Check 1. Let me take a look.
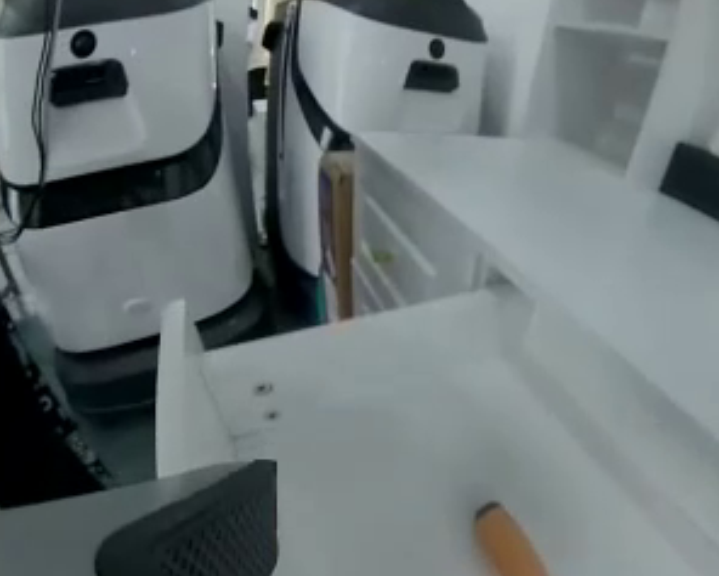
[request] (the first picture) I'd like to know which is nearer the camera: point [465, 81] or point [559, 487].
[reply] Point [559, 487].
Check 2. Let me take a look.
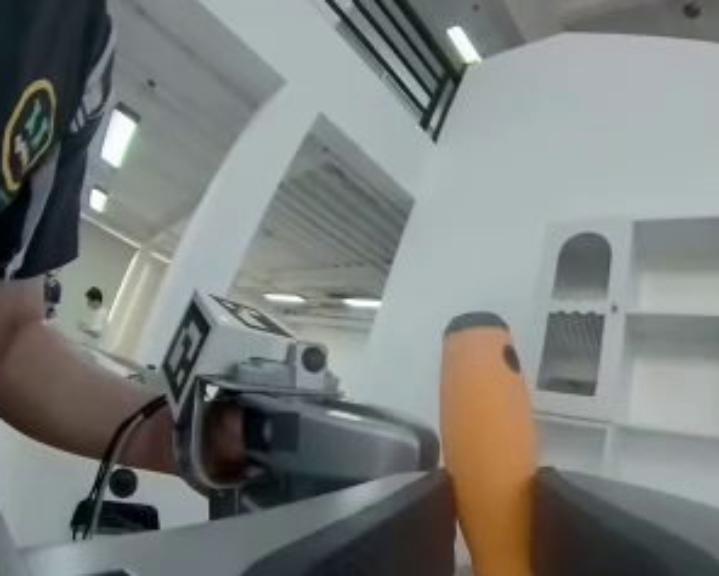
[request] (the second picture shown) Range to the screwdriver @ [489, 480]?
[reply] About 94 mm.
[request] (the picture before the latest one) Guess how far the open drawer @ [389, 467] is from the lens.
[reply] About 274 mm.
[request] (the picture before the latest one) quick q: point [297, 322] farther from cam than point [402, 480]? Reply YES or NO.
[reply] YES.
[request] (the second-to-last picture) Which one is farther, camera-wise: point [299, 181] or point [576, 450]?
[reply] Point [299, 181].
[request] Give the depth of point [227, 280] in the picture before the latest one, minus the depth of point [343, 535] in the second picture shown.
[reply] 914 mm.
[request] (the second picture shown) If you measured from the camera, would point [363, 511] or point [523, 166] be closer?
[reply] Point [363, 511].
